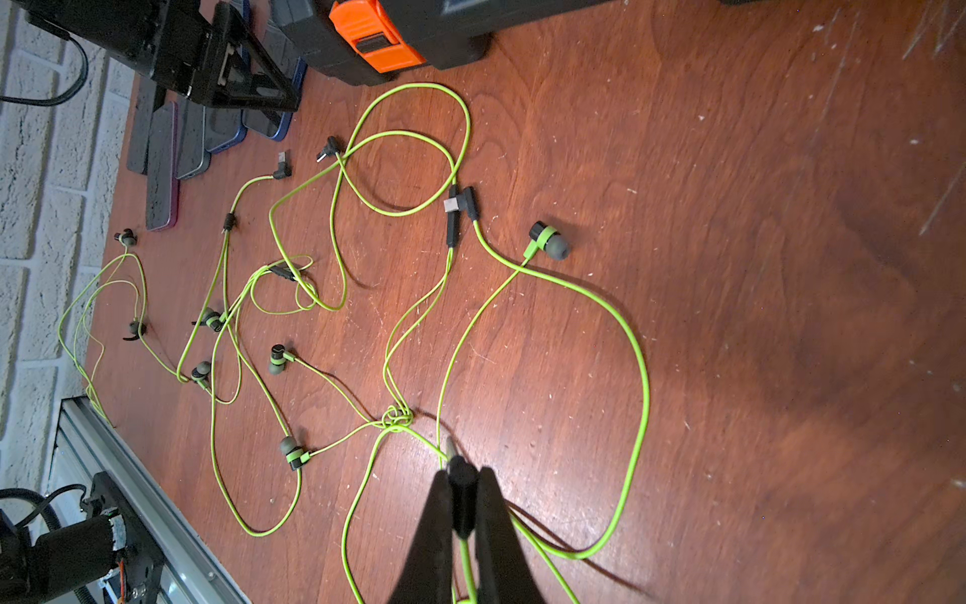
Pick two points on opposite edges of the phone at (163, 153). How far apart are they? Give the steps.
Real size ≈ 14.4 cm
Edges: (161, 229), (165, 104)
Size in the image = √((165 - 161)² + (229 - 104)²) = 125 px
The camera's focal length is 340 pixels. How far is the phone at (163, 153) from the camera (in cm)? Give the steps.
Distance from the camera = focal length · real size / size in the image = 340 · 14.4 / 125 = 39.2 cm
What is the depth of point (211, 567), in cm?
32.3
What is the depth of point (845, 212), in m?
0.127
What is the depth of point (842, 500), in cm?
12.3
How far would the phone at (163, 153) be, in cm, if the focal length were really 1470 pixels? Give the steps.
Distance from the camera = focal length · real size / size in the image = 1470 · 14.4 / 125 = 169.3 cm
